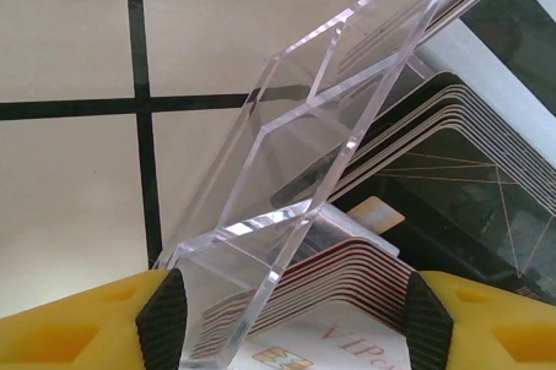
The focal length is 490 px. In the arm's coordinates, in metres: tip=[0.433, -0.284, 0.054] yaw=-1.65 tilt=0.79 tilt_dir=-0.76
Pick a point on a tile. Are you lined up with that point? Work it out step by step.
Tile: pixel (14, 9)
Spot straight below the gripper: (295, 293)
Error right in the picture: about -0.050 m
Error up in the picture: about 0.060 m
Picture right, in the arm's axes = (cos(yaw), sin(yaw)) = (cos(-1.65), sin(-1.65)) = (-0.079, -0.997)
Picture up, in the arm's axes = (-sin(yaw), cos(yaw)) = (0.997, -0.079)
Move = error right * picture right + error up * picture up = -0.050 * (-0.079, -0.997) + 0.060 * (0.997, -0.079) = (0.064, 0.045) m
Target = tip + move = (0.433, -0.284) + (0.064, 0.045) = (0.497, -0.239) m
Distance to move = sqrt(0.064^2 + 0.045^2) = 0.078 m
Lined up (within 0.02 m)? 0.078 >= 0.02, so no
